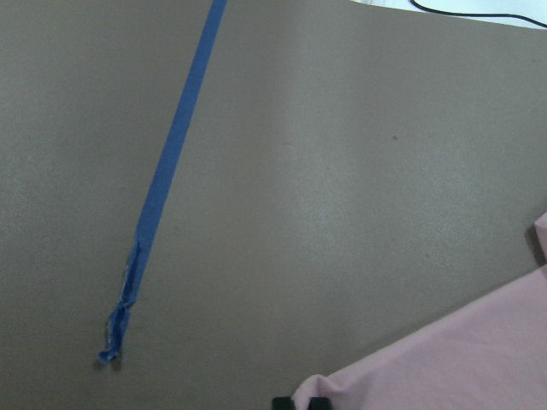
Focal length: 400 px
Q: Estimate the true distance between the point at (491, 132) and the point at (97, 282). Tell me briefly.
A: Around 23.0 centimeters, point to point.
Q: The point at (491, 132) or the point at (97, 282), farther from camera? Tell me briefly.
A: The point at (491, 132) sits farther back.
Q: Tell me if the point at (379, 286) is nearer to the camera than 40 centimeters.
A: yes
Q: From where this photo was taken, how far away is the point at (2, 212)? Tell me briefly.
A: The camera is 19.4 centimeters from the point at (2, 212).
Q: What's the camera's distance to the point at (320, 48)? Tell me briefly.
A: Somewhere near 26.1 centimeters.
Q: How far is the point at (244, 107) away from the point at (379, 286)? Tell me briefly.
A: Roughly 12.6 centimeters in a straight line.
